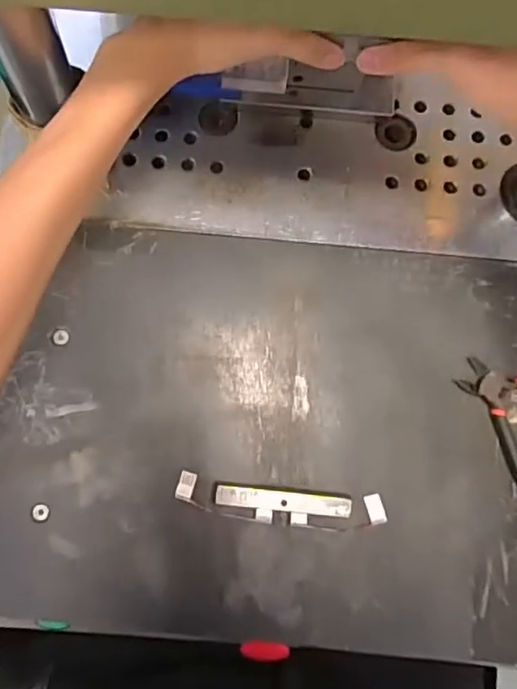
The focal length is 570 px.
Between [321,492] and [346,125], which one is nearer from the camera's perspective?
[321,492]

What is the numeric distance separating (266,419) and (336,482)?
69 mm

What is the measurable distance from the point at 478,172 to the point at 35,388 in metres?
0.411

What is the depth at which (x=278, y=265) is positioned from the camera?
0.462m

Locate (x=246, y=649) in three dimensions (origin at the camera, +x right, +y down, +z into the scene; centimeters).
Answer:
(-1.2, 23.8, 48.0)

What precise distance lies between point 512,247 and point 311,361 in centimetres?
19.6

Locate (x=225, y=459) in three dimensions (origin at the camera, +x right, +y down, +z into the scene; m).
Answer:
(-0.027, 0.084, 0.441)

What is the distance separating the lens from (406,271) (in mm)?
474

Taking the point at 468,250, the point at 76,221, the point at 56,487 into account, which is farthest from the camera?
the point at 468,250

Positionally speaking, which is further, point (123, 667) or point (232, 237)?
point (123, 667)

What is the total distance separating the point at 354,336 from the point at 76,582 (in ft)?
0.904

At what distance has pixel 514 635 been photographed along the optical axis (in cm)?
45.1

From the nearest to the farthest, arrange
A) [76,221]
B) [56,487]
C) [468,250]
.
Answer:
[76,221], [56,487], [468,250]

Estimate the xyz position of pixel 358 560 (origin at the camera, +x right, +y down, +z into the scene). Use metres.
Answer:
(0.070, 0.154, 0.443)

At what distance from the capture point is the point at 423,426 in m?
0.465

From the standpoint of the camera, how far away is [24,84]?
335 mm

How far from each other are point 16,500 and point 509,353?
396 millimetres

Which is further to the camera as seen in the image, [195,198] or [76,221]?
[195,198]

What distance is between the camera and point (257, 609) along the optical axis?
16.97 inches

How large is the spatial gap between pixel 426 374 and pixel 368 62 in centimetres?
23.6

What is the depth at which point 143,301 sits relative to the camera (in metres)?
0.450

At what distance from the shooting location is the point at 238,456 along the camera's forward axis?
44.2cm

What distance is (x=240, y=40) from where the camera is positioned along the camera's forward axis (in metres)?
0.341
